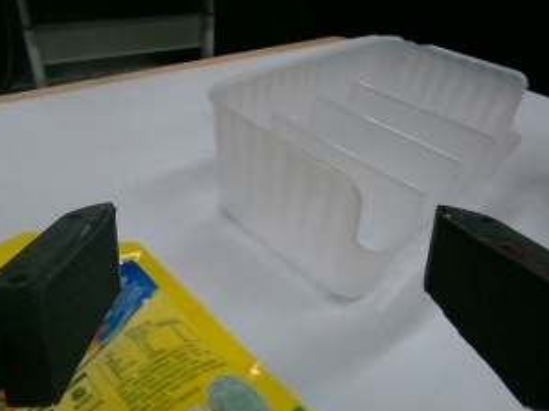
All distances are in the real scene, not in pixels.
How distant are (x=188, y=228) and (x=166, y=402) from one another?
145 mm

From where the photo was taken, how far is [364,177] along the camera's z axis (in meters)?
0.265

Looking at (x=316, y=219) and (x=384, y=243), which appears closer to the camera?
(x=316, y=219)

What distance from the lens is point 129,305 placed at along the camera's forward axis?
202mm

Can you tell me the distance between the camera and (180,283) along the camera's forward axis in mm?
223

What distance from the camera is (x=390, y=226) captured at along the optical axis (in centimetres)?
26.7

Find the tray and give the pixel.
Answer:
(369, 156)

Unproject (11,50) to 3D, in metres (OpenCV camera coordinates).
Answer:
(-1.107, -0.656, 1.569)

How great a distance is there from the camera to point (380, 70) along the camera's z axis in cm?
36.7

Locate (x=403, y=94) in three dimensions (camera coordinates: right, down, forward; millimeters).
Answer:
(115, -100, 371)

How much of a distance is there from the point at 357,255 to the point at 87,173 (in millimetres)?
229

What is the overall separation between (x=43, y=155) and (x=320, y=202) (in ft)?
0.847

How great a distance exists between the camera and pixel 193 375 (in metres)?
0.169

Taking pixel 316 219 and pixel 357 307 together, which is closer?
pixel 316 219

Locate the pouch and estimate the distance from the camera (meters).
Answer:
[149,349], 0.177 meters

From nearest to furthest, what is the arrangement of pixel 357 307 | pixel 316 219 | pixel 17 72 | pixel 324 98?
pixel 316 219 → pixel 357 307 → pixel 324 98 → pixel 17 72

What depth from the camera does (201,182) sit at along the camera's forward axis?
0.328m

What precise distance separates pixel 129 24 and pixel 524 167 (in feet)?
5.320

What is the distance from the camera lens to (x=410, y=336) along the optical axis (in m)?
0.240
